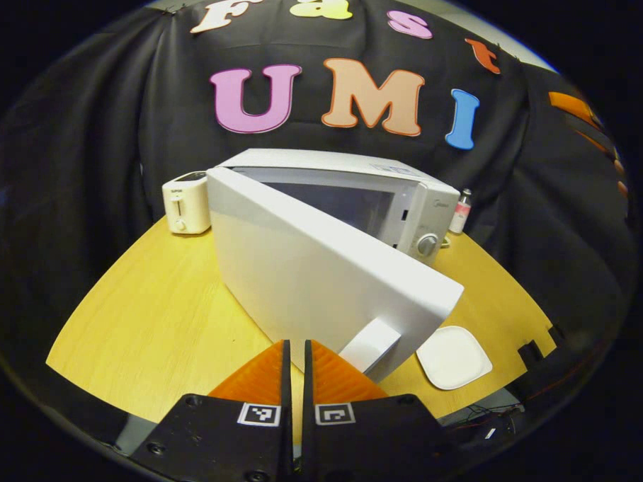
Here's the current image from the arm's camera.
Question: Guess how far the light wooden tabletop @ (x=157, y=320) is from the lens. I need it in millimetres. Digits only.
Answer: 293

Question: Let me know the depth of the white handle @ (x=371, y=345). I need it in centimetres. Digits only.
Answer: 12.1

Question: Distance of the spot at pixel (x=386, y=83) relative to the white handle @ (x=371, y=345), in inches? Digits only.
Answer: 31.1

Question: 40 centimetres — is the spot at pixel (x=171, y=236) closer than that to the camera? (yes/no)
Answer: No.

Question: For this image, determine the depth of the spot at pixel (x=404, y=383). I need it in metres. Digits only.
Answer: 0.253

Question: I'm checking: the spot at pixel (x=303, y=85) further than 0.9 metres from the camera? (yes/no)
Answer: No.

